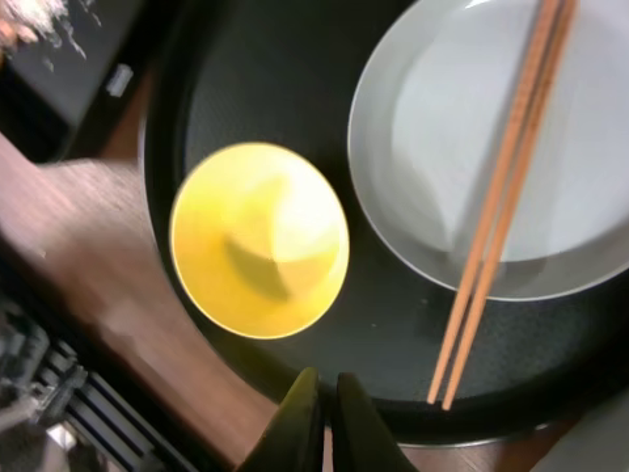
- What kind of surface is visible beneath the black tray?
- A brownish, wood-coloured surface
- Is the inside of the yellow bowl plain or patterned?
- Plain, with no pattern
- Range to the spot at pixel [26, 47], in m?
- 0.372 meters
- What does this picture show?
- A yellow bowl and a larger pale grey dish with a pair of chopsticks across it sit on a round black tray, with gripper tips at the bottom edge.
